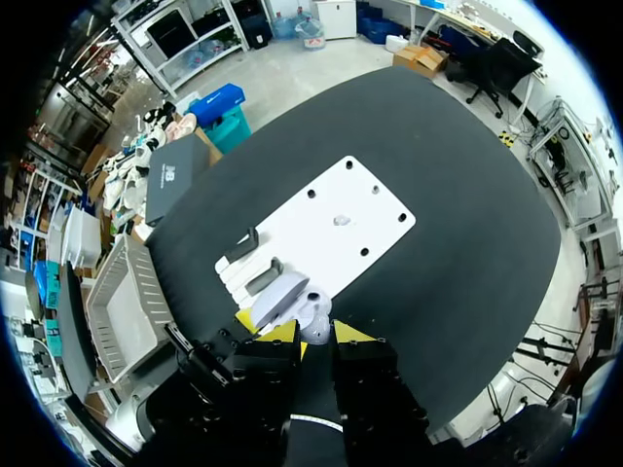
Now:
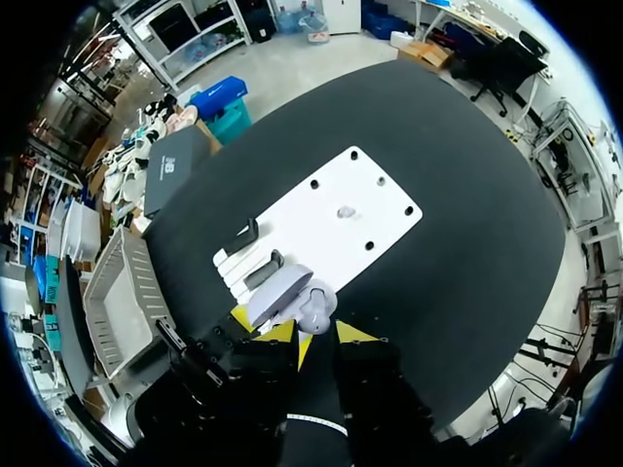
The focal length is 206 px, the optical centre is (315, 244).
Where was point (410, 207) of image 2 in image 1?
[403, 214]
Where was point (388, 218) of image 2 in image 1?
[382, 225]
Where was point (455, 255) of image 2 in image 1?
[448, 259]
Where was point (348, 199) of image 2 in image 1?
[344, 208]
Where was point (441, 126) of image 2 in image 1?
[434, 133]
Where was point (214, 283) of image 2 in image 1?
[217, 289]
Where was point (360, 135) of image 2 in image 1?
[354, 144]
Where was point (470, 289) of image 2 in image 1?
[464, 291]
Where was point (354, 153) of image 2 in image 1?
[349, 162]
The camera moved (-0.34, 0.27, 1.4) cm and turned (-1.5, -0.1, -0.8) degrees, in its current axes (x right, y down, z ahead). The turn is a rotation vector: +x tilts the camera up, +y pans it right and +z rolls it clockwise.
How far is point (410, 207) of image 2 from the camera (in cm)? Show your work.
Match in image 1: (403, 214)
Lens distortion: too large to triangulate
Depth by eye ≈ 27.0 cm
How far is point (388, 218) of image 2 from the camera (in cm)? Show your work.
Match in image 1: (382, 225)
Lens distortion: small
With the camera's turn undone = (382, 225) rotated by (1.5, 0.1, 0.8) degrees = (383, 220)
Parallax in x = 383 - 388 = -5 px, too small to triangulate
Depth by eye ≈ 28.0 cm
